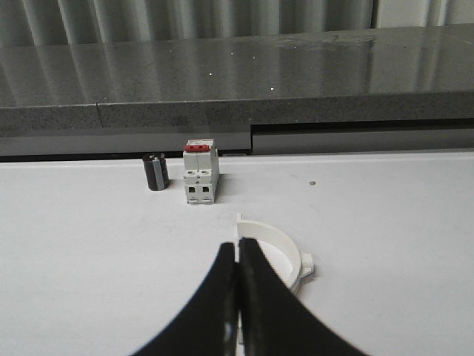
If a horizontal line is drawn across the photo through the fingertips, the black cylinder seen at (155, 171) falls above it.
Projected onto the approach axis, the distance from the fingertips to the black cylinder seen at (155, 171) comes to 0.362 metres.
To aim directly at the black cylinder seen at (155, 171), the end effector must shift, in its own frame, down.
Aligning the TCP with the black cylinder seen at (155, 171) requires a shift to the left.
